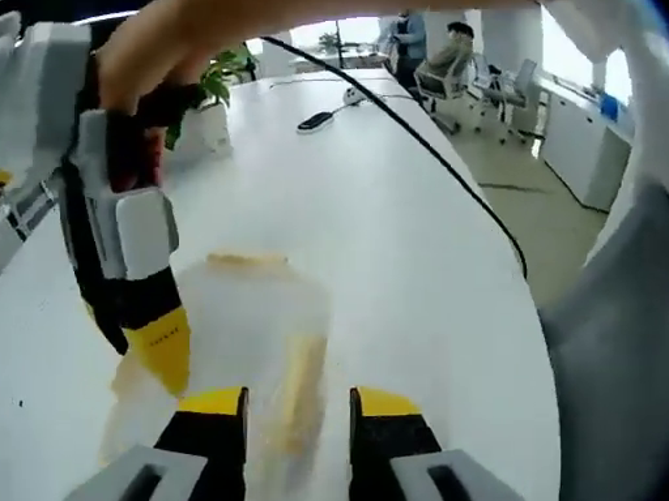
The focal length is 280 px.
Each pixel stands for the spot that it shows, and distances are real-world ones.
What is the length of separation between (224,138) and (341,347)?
49.5cm

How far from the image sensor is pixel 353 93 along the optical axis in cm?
69.1

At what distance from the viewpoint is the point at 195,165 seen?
52.8 cm

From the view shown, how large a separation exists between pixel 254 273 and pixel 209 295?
53 mm

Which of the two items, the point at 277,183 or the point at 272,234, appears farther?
the point at 277,183

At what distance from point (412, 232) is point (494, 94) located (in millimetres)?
3069

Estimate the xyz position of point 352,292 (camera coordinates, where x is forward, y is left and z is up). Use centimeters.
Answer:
(25.2, -1.6, -3.9)

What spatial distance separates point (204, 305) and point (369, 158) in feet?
1.14

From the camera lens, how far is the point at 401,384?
18.4cm

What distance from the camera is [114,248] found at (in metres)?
0.08

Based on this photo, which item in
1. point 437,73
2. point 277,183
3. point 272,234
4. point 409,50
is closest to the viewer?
point 272,234

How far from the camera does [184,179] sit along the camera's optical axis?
1.575 feet

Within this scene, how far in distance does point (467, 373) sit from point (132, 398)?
0.29m

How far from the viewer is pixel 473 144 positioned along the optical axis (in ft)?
7.72

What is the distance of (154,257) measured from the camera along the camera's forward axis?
3.35 inches

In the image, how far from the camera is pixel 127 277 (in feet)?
0.26

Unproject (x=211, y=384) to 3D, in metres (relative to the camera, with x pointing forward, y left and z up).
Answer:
(0.191, 0.099, -0.110)

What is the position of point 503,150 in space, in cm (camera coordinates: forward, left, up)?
(225.7, -171.6, 99.2)

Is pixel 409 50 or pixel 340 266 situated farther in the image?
pixel 409 50

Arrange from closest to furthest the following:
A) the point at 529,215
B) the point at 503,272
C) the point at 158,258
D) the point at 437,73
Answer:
the point at 158,258 < the point at 503,272 < the point at 529,215 < the point at 437,73

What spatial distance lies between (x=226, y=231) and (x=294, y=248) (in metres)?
0.10

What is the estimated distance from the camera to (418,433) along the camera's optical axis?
0.07m

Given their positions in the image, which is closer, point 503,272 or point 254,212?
point 503,272
